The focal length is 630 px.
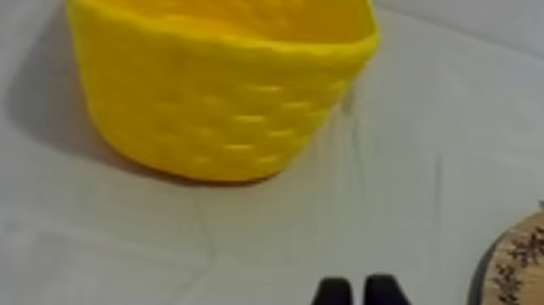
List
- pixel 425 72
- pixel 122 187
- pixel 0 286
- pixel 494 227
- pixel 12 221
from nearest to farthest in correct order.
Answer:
pixel 0 286 → pixel 12 221 → pixel 122 187 → pixel 494 227 → pixel 425 72

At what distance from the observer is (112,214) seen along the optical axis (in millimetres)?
378

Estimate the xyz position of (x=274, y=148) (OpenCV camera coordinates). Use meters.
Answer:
(0.002, -0.003, 0.396)

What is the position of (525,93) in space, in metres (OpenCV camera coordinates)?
(0.261, -0.064, 0.611)

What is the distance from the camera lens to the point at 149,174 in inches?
16.15

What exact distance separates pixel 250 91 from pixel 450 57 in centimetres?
34.8

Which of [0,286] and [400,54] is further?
[400,54]

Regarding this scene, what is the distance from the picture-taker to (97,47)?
13.57 inches

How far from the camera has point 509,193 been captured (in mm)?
481

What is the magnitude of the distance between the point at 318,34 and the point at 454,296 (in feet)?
0.73

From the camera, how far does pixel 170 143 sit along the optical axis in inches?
15.02

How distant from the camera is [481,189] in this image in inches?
18.87

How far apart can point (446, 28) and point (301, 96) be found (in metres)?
0.37

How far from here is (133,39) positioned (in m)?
0.33

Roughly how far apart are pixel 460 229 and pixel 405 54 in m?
0.23

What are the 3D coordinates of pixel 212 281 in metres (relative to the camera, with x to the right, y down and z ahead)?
(-0.035, 0.074, 0.358)

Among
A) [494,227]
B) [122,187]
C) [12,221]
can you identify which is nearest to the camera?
[12,221]

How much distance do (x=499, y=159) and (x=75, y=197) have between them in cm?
34.6

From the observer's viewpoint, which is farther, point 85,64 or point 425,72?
point 425,72

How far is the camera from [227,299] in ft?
1.15

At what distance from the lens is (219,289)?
0.35m

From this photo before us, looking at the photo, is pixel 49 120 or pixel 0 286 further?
pixel 49 120

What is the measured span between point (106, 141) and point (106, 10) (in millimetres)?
118
